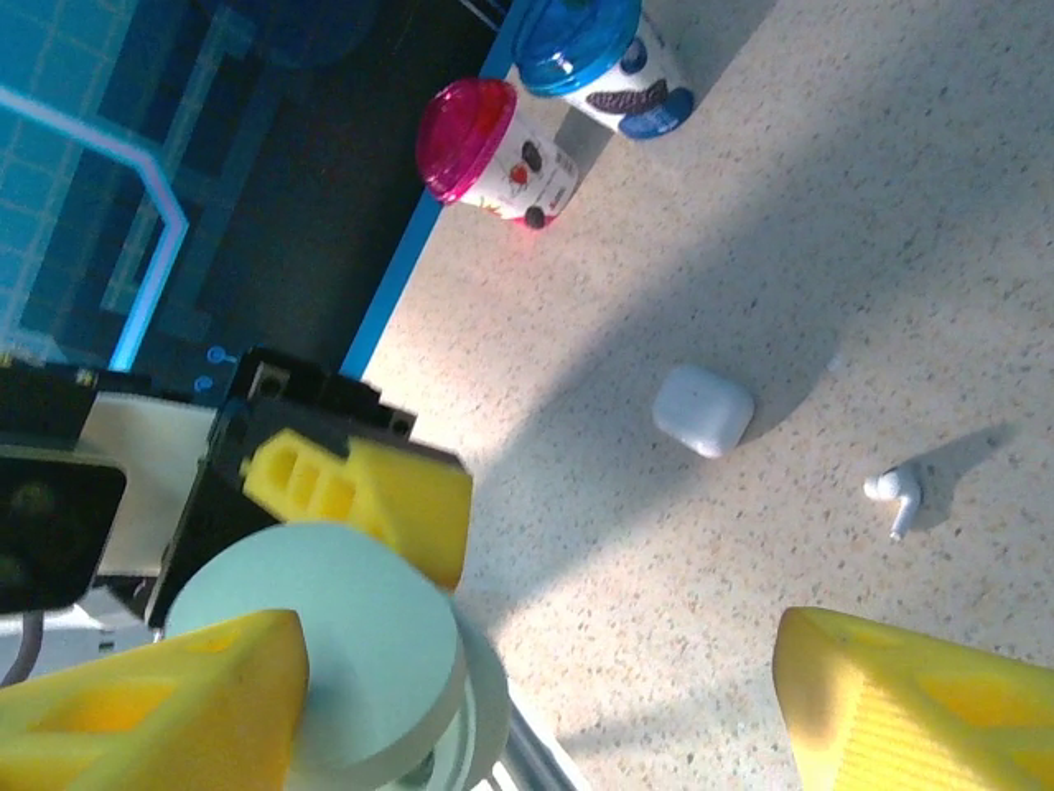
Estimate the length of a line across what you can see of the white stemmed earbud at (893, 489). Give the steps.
Physical size: about 2.4 cm
Opposite edges: (884, 473), (911, 520)
Size in pixels = sqrt((911 - 884)^2 + (520 - 473)^2) = 54 px
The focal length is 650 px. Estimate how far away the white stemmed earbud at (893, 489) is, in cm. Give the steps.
Depth = focal length * physical size / size in pixels = 650 * 2.4 / 54 = 28.9 cm
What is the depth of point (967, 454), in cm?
28.7
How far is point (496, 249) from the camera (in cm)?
58.8
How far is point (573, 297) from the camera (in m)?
0.497
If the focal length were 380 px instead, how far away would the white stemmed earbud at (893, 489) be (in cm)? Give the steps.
Depth = focal length * physical size / size in pixels = 380 * 2.4 / 54 = 16.9 cm
